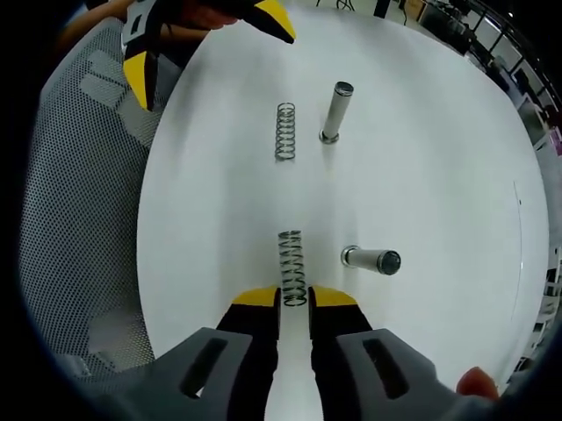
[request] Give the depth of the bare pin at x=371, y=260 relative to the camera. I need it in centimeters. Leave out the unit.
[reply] 8.0
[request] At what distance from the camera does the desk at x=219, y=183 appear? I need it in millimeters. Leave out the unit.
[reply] 139
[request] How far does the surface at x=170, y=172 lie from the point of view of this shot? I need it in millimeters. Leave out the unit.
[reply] 143
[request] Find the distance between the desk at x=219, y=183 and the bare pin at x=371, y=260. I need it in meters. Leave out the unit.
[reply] 0.120
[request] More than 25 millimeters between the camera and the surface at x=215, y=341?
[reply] yes
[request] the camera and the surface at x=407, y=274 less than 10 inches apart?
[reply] yes
